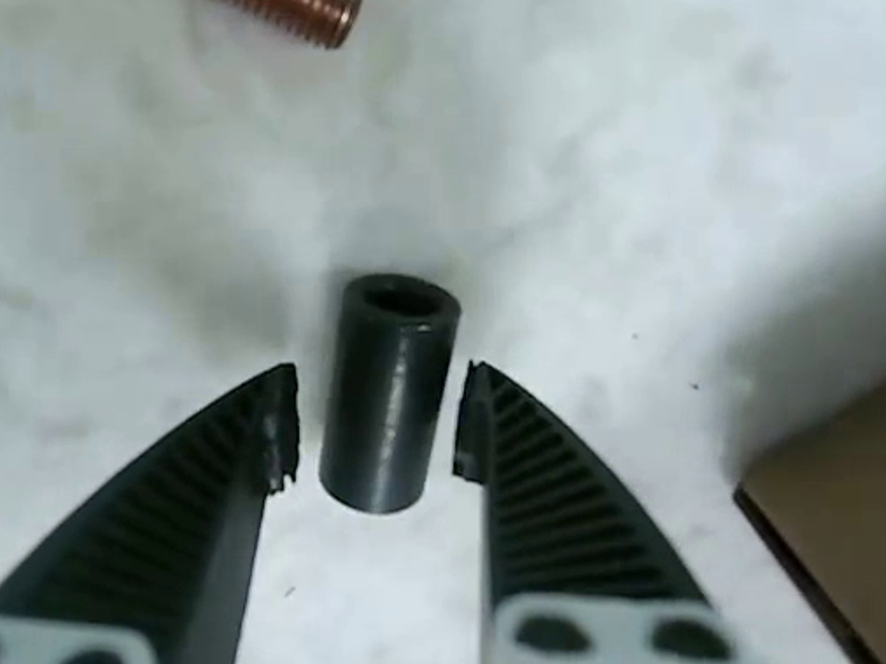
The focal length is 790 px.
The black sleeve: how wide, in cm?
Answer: 1.7 cm
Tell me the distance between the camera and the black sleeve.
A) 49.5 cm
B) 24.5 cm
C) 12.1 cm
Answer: C)
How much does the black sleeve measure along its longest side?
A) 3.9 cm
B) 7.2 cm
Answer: A)
